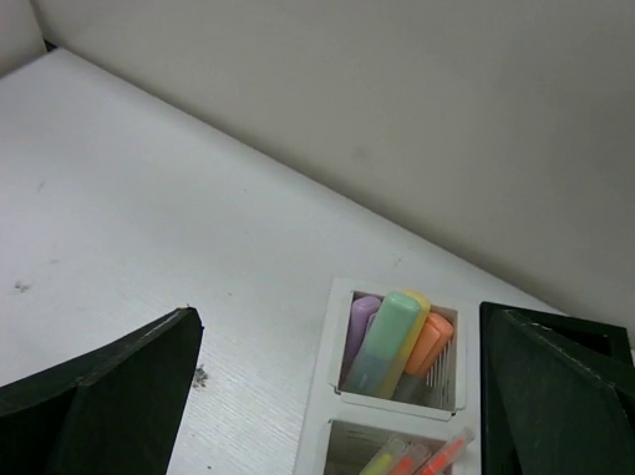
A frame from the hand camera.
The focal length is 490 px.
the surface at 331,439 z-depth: 31.0 centimeters.
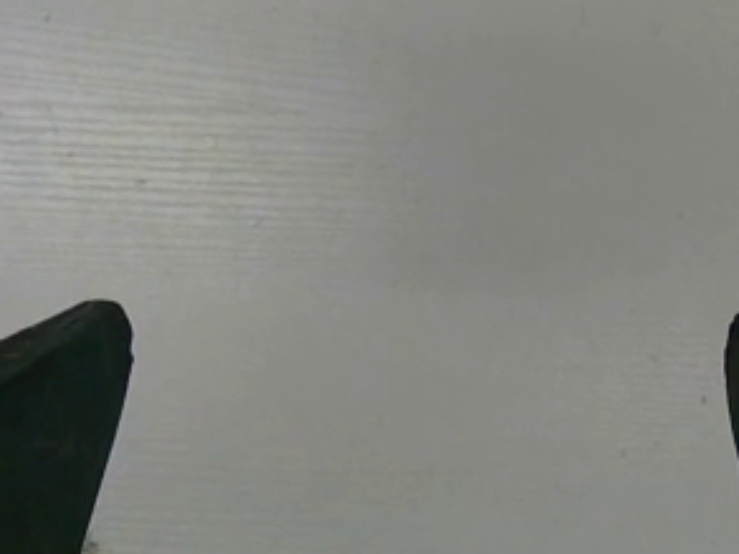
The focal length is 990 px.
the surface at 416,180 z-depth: 38.3 centimeters.
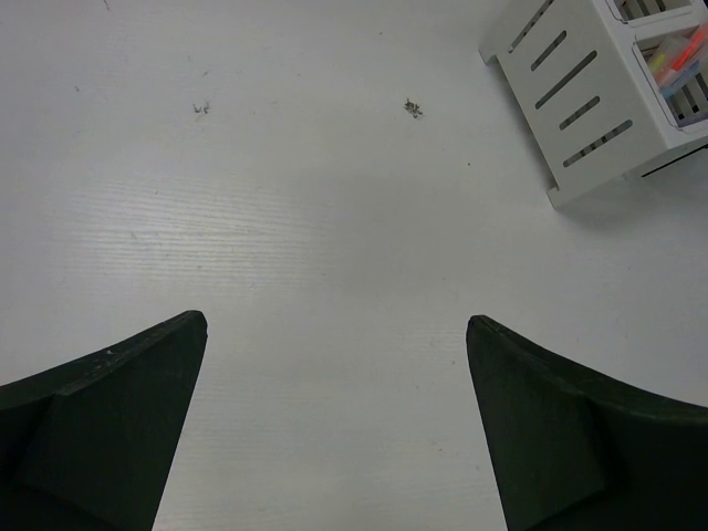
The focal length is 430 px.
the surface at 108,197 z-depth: 35.1 centimeters.
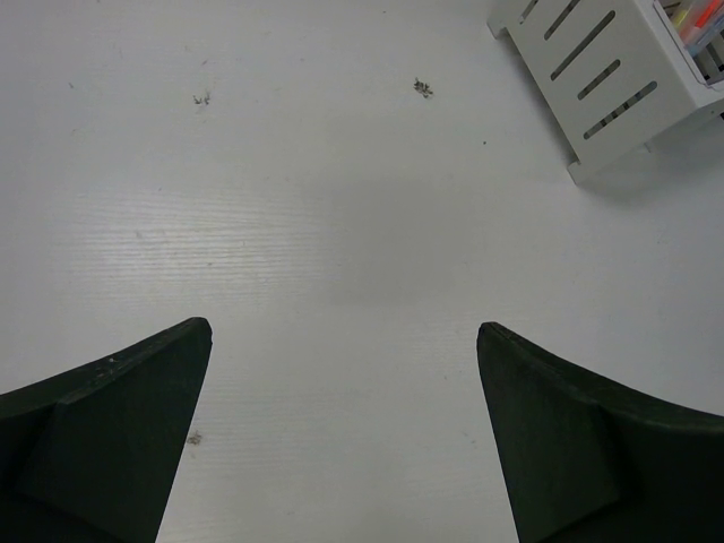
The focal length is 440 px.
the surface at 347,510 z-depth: 32.3 centimeters.
